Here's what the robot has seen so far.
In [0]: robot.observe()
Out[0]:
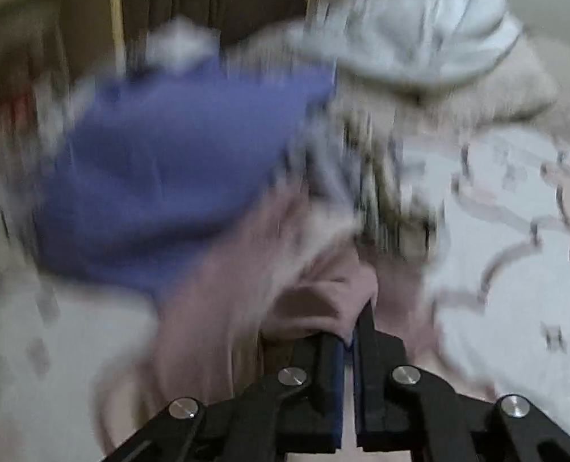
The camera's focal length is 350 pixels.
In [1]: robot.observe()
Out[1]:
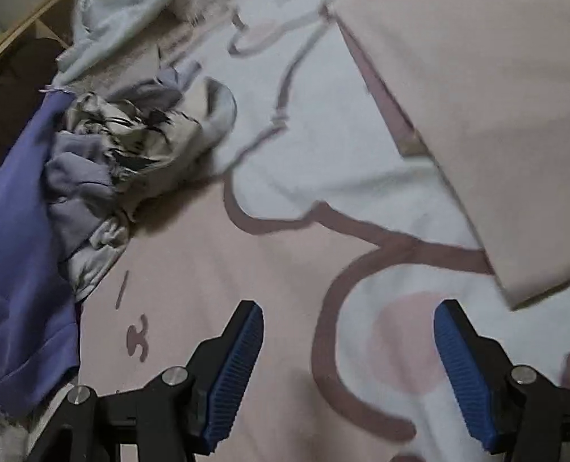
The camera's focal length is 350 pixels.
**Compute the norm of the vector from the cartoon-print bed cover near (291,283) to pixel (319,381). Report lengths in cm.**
Around 5.3 cm

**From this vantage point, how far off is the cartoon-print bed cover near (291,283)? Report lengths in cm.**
Around 17.5 cm

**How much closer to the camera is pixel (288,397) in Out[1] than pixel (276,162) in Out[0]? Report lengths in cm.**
19.5 cm

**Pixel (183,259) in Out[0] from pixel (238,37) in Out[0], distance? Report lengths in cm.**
Around 57.6 cm

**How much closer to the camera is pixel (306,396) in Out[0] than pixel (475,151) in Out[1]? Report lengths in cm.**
8.1 cm

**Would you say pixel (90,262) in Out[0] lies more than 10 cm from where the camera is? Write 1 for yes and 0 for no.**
1

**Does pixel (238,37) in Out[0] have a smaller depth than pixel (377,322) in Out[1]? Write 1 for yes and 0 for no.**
0

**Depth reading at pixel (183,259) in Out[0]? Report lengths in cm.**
Around 29.6 cm

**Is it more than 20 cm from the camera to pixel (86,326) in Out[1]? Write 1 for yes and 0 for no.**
1

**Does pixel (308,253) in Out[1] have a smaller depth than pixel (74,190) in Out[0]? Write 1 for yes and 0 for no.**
1

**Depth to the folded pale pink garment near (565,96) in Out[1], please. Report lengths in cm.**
Around 13.6 cm

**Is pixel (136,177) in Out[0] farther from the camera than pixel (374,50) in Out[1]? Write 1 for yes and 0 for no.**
1

